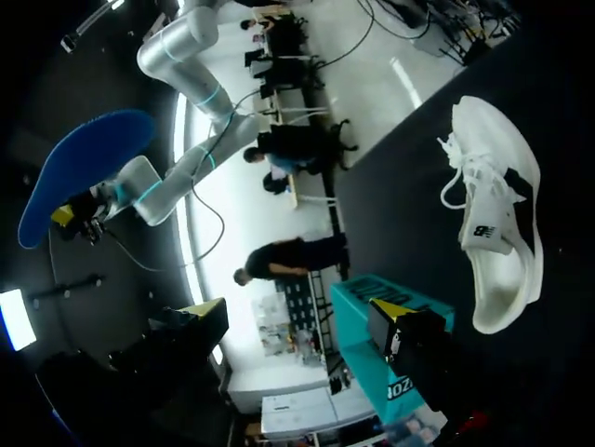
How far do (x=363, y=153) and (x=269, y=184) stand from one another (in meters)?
1.651

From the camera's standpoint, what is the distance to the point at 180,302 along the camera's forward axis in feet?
8.810

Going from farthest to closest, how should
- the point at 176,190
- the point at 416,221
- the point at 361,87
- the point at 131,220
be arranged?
the point at 131,220 > the point at 361,87 > the point at 176,190 > the point at 416,221

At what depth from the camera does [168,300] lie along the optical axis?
2.608 meters

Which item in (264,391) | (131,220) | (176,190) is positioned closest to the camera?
(176,190)

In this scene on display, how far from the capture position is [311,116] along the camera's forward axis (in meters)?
3.198

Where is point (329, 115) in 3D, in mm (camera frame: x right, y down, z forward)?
(476, -1688, 2585)

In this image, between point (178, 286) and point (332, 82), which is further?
point (178, 286)

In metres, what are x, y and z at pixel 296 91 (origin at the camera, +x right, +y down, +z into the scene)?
(-0.036, -2.670, 3.176)

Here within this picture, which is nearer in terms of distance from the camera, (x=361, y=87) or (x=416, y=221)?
(x=416, y=221)

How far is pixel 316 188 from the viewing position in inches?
124.92

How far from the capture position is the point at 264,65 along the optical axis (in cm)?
190.0

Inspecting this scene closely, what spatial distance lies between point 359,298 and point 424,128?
1.386 feet

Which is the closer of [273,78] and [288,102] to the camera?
[273,78]

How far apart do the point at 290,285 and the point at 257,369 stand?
84.75 inches

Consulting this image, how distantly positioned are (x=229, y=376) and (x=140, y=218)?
130.18 inches

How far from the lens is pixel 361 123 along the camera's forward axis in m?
1.823

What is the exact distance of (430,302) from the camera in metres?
0.327

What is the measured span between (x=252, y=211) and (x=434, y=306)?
3030 mm

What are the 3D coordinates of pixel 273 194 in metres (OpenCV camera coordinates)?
(-0.394, -0.559, 3.167)

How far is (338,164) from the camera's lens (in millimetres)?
2617

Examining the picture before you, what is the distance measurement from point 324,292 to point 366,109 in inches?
111.01

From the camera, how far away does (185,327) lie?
0.061m
